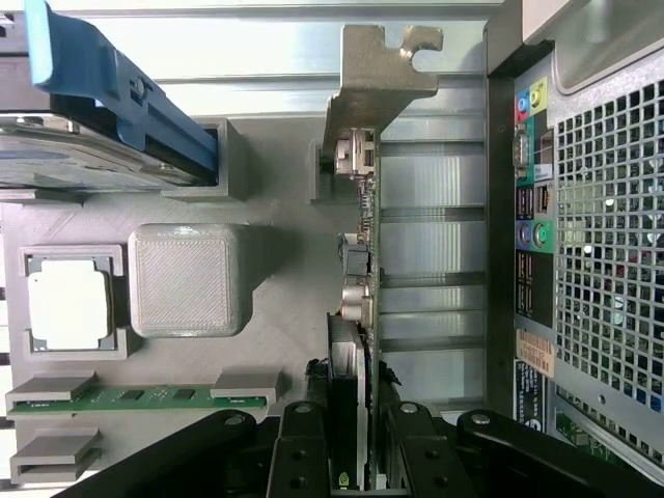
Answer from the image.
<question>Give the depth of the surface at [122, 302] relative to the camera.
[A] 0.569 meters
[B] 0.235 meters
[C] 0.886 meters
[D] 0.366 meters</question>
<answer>B</answer>
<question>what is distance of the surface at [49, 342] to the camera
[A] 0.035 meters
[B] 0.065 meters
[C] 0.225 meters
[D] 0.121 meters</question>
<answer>C</answer>
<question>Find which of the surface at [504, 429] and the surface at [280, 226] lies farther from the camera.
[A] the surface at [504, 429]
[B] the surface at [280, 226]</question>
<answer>B</answer>
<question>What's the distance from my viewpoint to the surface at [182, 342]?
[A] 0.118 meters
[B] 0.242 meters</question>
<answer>B</answer>
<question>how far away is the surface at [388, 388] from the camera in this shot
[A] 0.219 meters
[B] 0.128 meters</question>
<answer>B</answer>
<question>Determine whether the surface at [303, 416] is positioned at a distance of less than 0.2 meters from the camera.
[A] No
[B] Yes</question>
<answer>B</answer>
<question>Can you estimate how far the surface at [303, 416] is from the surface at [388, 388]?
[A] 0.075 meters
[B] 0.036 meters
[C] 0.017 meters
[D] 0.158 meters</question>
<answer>B</answer>
